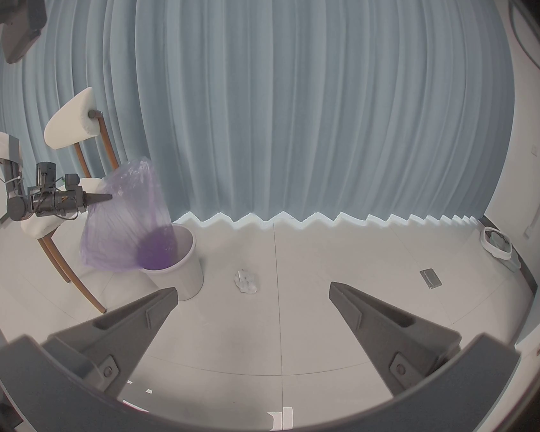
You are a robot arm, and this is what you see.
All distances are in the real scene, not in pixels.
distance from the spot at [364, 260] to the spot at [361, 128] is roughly 24 in
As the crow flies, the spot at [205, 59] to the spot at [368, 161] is 36 in.
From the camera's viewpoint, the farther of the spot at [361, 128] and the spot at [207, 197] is the spot at [207, 197].
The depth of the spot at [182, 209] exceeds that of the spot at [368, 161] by 7 in.
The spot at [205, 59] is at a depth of 20 in.
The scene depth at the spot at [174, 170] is 31 in.
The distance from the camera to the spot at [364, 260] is 29 in.
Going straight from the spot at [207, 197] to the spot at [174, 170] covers 9 in.
